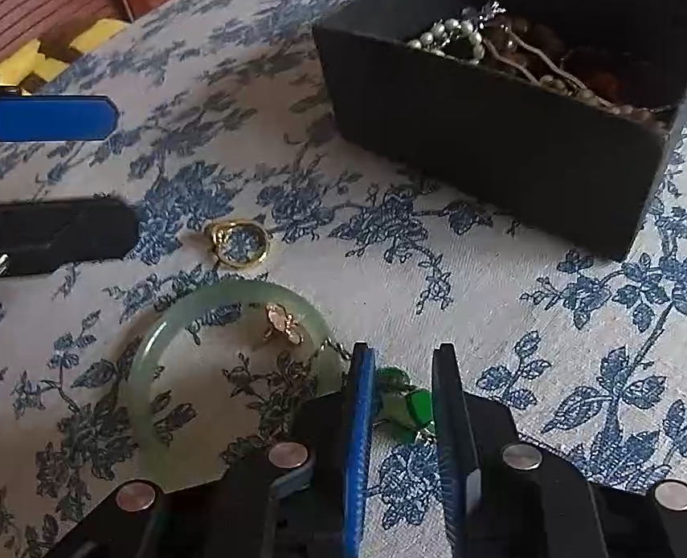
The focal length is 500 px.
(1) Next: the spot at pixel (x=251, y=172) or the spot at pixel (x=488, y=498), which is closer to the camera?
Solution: the spot at pixel (x=488, y=498)
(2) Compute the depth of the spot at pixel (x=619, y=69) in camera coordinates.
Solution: 7.5 inches
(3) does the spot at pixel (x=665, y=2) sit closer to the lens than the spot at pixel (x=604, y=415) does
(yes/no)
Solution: no
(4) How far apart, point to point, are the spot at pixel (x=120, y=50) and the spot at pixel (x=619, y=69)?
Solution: 13.7 inches
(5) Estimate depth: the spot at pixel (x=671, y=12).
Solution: 6.3 inches
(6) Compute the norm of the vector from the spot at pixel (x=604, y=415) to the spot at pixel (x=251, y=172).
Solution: 6.5 inches
